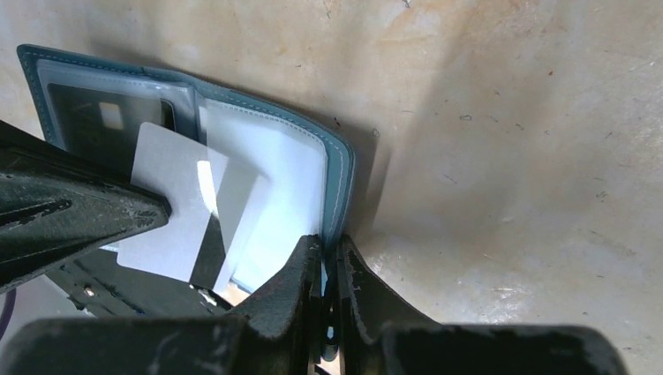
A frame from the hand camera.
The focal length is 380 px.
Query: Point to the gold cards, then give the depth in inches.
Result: I don't see any gold cards in this image.
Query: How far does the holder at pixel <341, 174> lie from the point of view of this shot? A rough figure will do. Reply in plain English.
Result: The camera is 5 inches from the holder at pixel <341, 174>.
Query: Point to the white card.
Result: <173, 205>
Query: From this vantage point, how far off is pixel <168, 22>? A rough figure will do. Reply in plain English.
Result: 6 inches, roughly.
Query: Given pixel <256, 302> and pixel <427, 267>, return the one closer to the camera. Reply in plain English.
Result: Looks like pixel <256, 302>.
